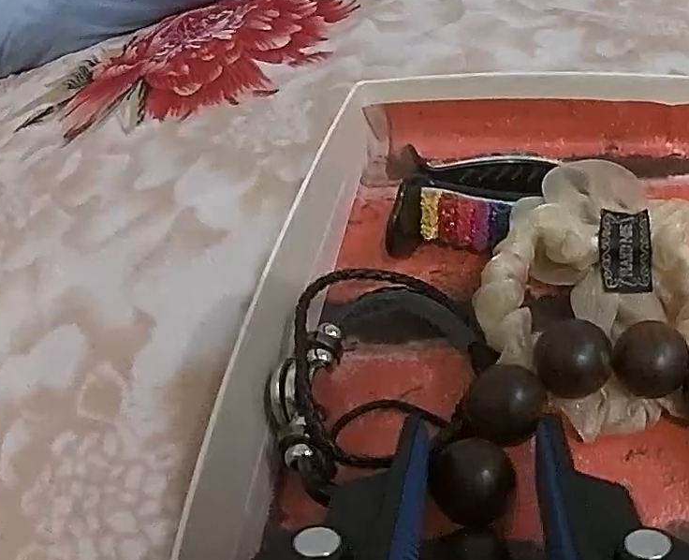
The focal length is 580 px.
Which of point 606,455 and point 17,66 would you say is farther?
point 17,66

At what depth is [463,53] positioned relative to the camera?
1.041ft

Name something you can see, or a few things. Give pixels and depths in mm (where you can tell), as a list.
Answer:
- cream scrunchie (603, 269): 149 mm
- rainbow clip (458, 217): 178 mm
- black cord bracelet (331, 353)
- white tray (256, 344): 146 mm

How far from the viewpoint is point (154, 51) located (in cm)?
46.1

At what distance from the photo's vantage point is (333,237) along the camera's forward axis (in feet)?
0.658

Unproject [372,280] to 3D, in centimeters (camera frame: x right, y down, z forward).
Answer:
(0.8, 0.0, 17.4)

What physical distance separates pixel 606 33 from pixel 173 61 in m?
0.312

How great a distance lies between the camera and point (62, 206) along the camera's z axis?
0.964ft

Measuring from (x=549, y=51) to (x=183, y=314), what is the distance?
0.806 ft

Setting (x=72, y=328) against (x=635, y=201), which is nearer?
(x=635, y=201)

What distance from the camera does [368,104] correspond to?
0.238 meters

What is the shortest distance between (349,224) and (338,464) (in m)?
0.104

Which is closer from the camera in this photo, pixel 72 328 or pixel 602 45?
pixel 72 328

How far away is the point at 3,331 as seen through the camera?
22.8 cm

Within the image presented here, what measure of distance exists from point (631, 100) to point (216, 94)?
9.83 inches

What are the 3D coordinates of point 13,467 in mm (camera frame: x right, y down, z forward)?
(-119, 61, 170)

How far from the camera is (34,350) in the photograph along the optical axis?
0.691 ft

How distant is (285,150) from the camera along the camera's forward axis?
27.4cm
